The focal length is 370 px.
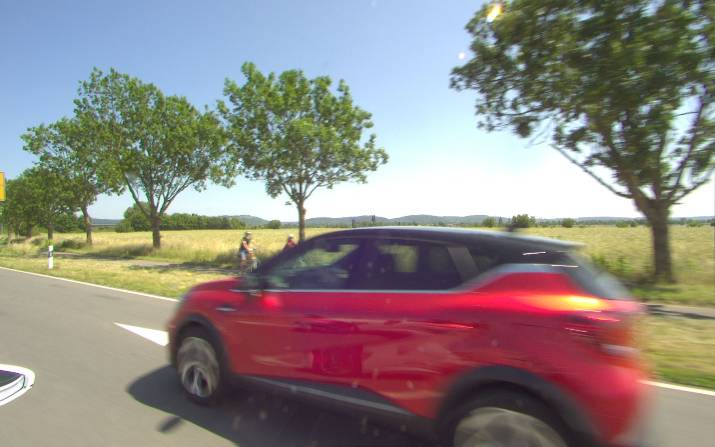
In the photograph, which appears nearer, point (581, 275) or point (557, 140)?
point (581, 275)

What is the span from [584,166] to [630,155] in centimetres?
196

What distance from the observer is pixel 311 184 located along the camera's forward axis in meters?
19.4

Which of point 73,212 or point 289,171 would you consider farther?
point 73,212

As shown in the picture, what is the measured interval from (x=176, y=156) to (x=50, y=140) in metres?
17.7

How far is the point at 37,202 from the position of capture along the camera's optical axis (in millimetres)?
50747

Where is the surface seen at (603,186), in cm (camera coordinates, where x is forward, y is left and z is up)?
(1197, -803, 140)

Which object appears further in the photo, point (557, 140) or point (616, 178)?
point (557, 140)

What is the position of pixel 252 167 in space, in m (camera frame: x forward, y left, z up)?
(19.85, 5.74, 3.30)

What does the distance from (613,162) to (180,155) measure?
28896 millimetres

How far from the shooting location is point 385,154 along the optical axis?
20.0 m

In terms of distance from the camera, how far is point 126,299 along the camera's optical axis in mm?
8546

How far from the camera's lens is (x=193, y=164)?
2991 cm

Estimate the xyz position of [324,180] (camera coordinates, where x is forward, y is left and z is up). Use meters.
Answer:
(21.02, 1.90, 2.77)

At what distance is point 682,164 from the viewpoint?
393 inches

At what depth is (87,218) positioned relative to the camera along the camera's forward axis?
35542mm

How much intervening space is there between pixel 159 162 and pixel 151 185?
2.20 meters

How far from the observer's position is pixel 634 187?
10.7 metres

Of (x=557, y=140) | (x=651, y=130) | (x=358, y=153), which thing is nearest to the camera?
(x=651, y=130)

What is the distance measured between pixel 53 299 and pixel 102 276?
15.2 feet

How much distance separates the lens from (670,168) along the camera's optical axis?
35.8 ft

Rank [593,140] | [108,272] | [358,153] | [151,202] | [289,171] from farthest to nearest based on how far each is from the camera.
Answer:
[151,202] > [358,153] > [289,171] > [108,272] > [593,140]

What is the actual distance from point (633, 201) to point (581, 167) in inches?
79.5
